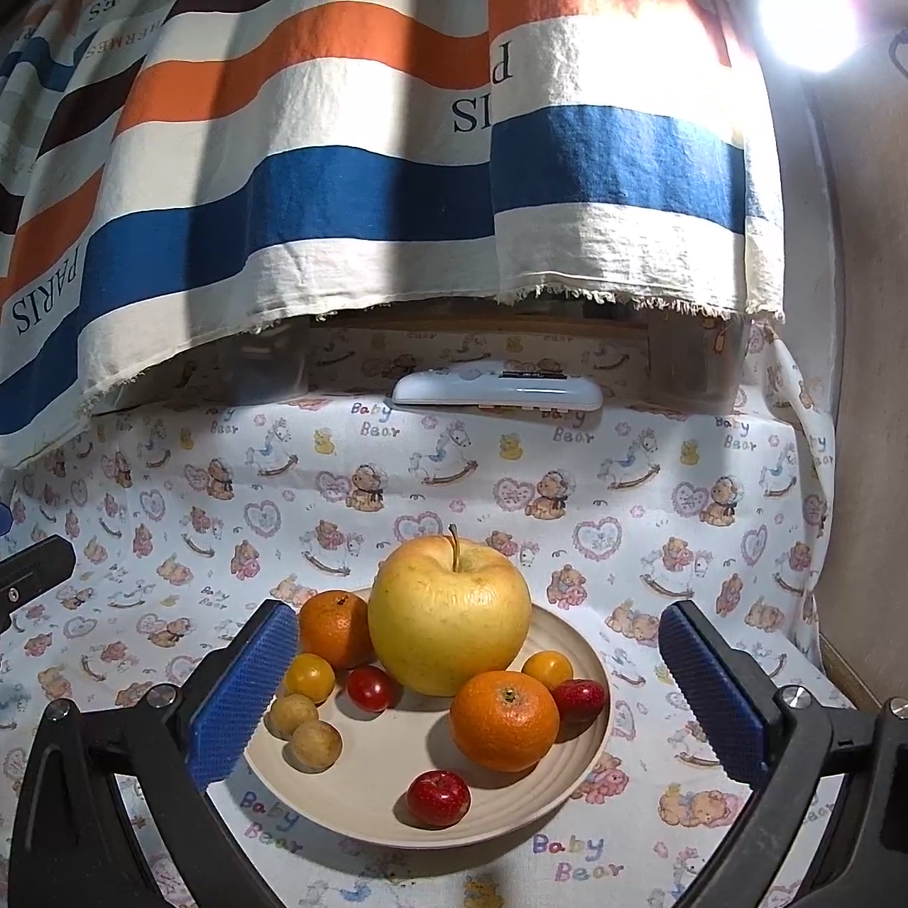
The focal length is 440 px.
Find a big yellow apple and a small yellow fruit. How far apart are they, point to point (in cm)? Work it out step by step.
Big yellow apple: pixel (449, 601), depth ≈ 20.0 cm
Small yellow fruit: pixel (551, 669), depth ≈ 21.0 cm
Gap across the image ≈ 6.6 cm
Depth gap = 21.0 − 20.0 = 1.0 cm
Total distance = √(gap across the image² + depth gap²) = √(6.6² + 1.0²) = 6.7 cm
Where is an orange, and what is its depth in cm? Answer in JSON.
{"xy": [505, 713], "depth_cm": 16.4}
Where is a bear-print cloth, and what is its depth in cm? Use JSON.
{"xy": [197, 512], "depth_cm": 32.9}
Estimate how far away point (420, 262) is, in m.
0.294
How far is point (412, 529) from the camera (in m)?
0.319
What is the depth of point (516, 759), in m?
0.155
